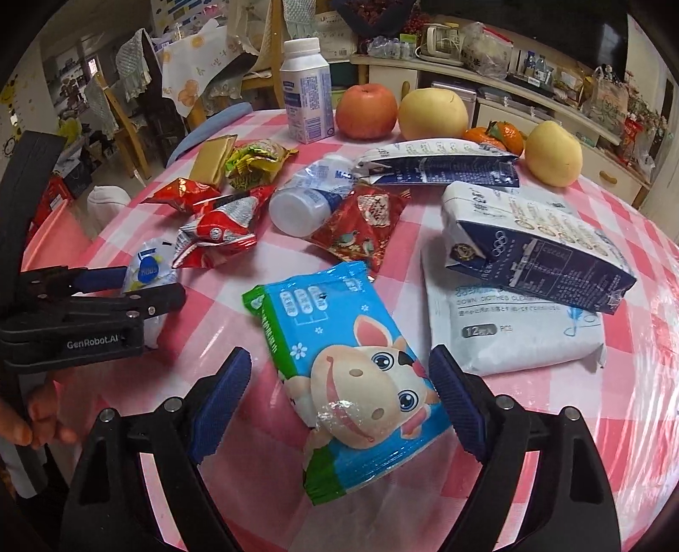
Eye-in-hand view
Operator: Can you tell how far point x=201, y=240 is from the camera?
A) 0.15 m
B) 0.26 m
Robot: A
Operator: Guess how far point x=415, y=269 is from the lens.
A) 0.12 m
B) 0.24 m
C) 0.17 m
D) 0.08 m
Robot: C
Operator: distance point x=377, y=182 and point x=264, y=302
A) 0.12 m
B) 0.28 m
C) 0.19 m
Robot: A
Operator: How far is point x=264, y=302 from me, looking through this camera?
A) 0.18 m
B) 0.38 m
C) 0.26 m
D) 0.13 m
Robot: D
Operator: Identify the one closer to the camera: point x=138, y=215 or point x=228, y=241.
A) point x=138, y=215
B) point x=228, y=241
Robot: B
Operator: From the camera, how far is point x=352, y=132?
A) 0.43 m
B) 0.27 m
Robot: B
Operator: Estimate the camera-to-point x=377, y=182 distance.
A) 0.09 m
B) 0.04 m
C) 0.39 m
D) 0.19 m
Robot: D
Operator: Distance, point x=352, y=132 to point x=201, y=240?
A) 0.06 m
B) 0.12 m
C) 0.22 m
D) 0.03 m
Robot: C
